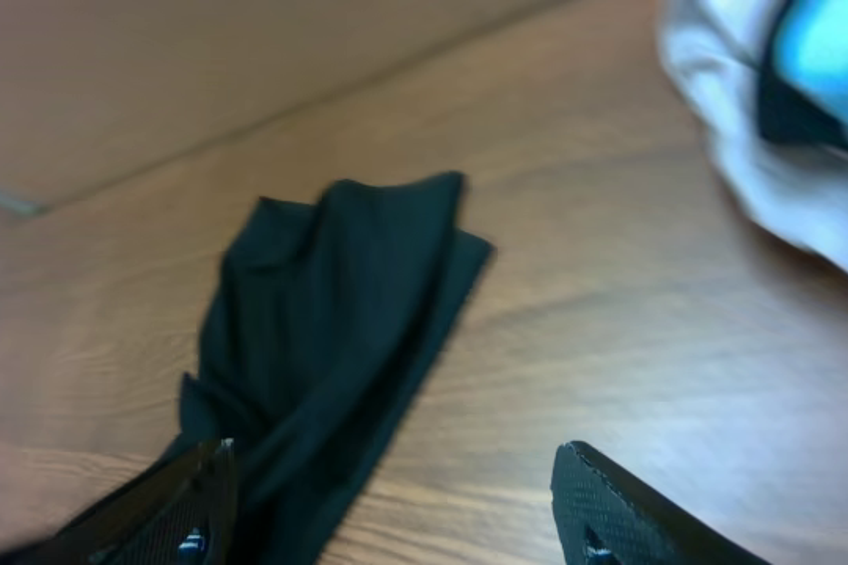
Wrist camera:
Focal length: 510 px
(1) Which way should the end effector shift to line up with the cloth at (x=814, y=196), left or right?
Solution: right
(2) If I wanted my jaws lined up with the black garment at (x=350, y=273), how far would I slide sideways? Use cm. Positive means left.
Solution: +3.6
(3) Should the gripper go up or down in the onboard camera view so it's aimed squarely at the cloth at (x=814, y=196)?
Solution: up
(4) Along the approach direction, how far must the gripper still advance to reach the cloth at (x=814, y=196)? Use cm.
Solution: 14.5
